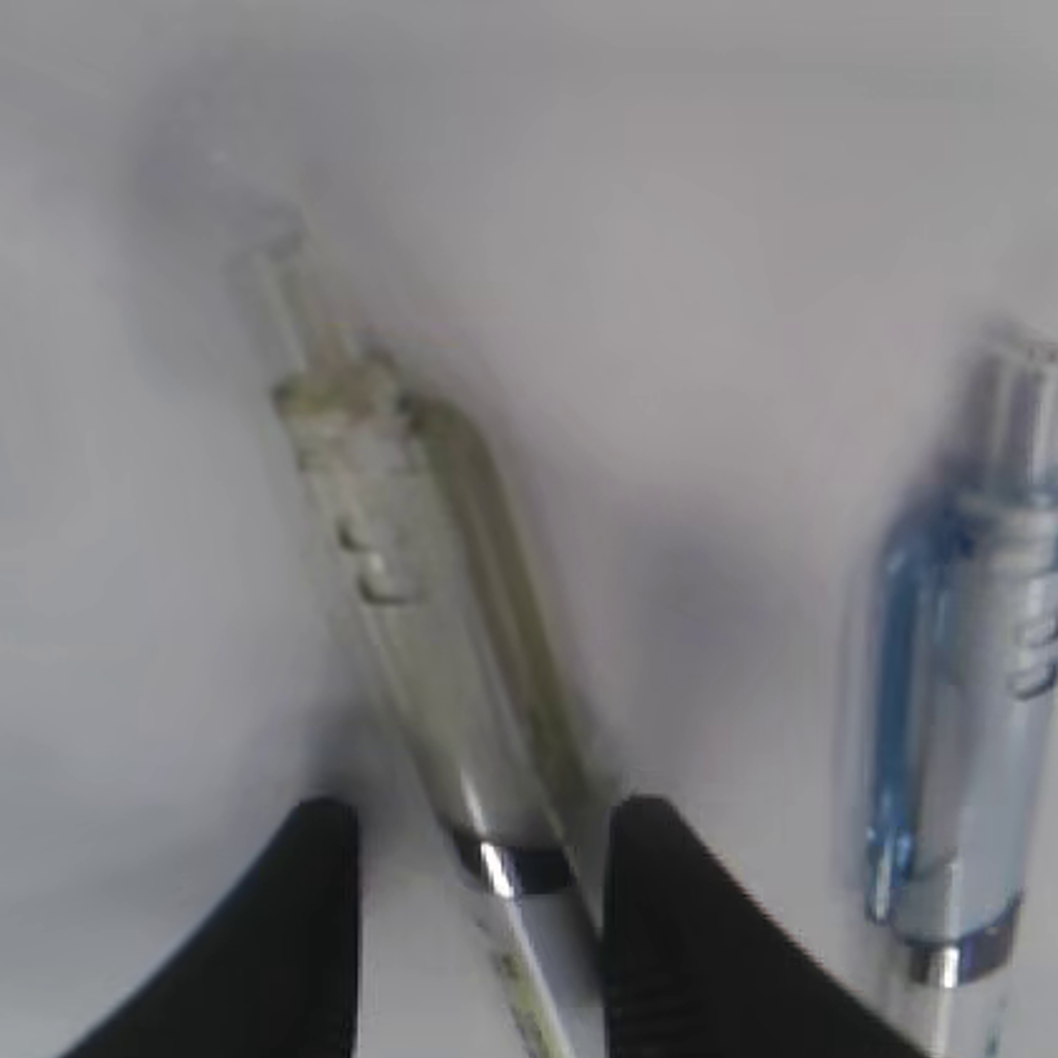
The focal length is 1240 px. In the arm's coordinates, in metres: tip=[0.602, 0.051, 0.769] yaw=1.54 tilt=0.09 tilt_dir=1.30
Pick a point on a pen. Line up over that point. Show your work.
Pen: pixel (978, 578)
Spot straight below the gripper: (485, 889)
Error right in the image ≈ 0.045 m
Error up in the image ≈ 0.031 m
Image right, in the arm's axes = (cos(yaw), sin(yaw)) = (cos(1.54), sin(1.54)) = (0.031, 1.000)
Image up, in the arm's axes = (-sin(yaw), cos(yaw)) = (-1.000, 0.031)
Move = error right × image right + error up × image up = 0.045 × (0.031, 1.000) + 0.031 × (-1.000, 0.031) = (-0.030, 0.046) m
Target = tip + move = (0.602, 0.051) + (-0.030, 0.046) = (0.572, 0.097) m
Distance to move = √((-0.030)² + 0.046²) = 0.055 m
Lined up before moving (within 0.02 m)? 0.055 ≥ 0.02, so no
